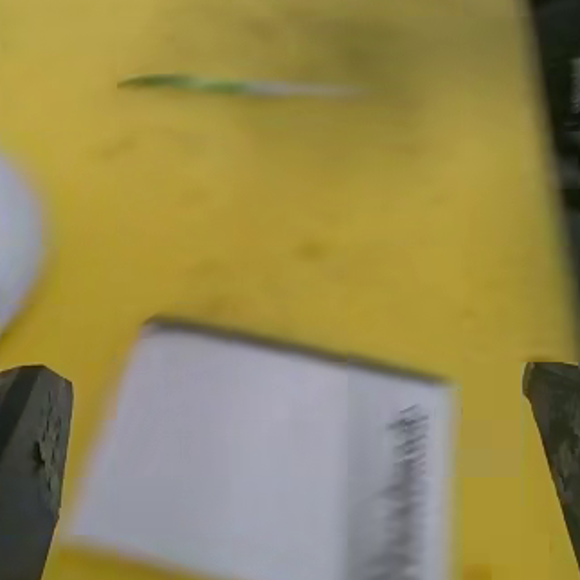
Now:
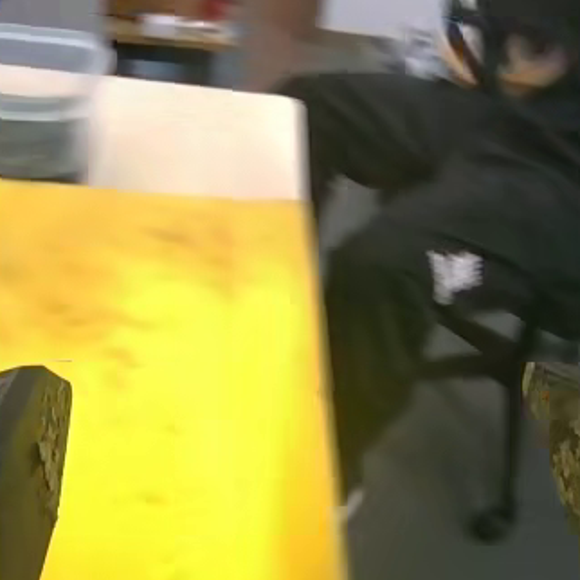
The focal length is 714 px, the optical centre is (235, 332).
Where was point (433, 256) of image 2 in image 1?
[576, 63]
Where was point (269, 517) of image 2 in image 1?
[496, 164]
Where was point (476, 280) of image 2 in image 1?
out of view
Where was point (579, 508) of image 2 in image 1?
on the gripper
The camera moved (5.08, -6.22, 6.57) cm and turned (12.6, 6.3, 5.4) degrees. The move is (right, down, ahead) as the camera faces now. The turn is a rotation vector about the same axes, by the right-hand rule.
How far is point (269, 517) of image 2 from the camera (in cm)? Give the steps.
Same point in image 1: (496, 164)
Lens distortion: small
Without the rotation = (496, 164) rotated by (-12.6, -6.3, -5.4) degrees = (395, 308)
Shift in y = 308 - 517 = -209 px
Pixels from centre = 308 - 332 = -24 px
Depth = (focal length * move down - pixels from centre * move ahead) / shift = (714 * (-6.22) - (-24) * 6.57) / (-209) = (-4441.08 - (-157.68)) / (-209) = -4283.4 / (-209) = 20.5 cm
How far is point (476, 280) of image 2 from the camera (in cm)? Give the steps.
Same point in image 1: out of view, so can't triangulate
Depth ≈ 81.1 cm
